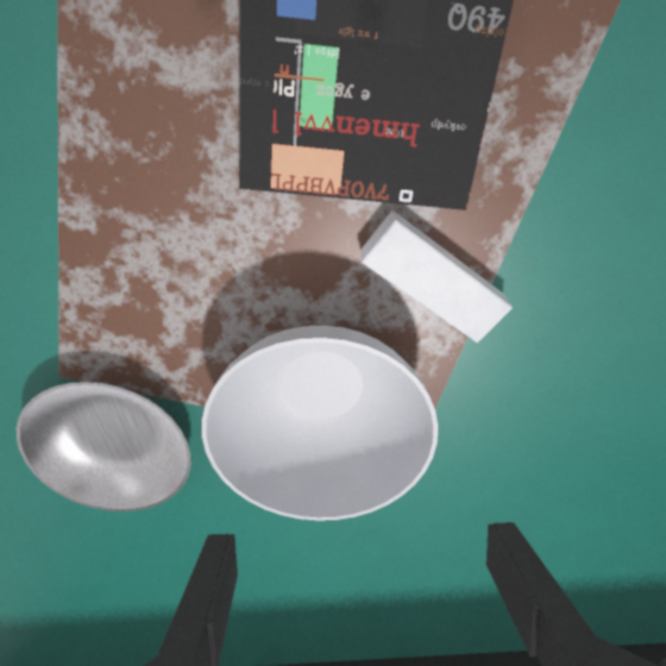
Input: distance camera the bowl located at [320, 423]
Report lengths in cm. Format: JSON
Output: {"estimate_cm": 46}
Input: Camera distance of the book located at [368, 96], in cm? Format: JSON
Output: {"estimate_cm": 31}
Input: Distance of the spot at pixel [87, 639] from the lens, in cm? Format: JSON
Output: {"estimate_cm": 64}
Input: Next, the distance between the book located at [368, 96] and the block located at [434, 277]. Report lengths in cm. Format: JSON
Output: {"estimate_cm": 13}
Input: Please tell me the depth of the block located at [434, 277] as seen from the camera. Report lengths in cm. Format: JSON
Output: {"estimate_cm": 37}
